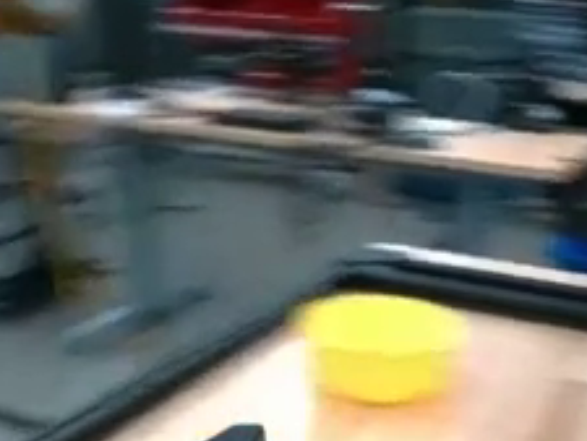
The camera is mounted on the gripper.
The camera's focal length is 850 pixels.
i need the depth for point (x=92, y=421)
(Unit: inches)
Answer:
20.9 in
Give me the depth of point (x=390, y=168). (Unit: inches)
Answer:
92.8 in
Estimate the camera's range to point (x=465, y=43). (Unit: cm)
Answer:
318.8 cm
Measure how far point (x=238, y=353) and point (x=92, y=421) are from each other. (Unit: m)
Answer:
0.169 m
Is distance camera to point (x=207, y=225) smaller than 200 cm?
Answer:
nope
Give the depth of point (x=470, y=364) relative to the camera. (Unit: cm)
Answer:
66.6 cm
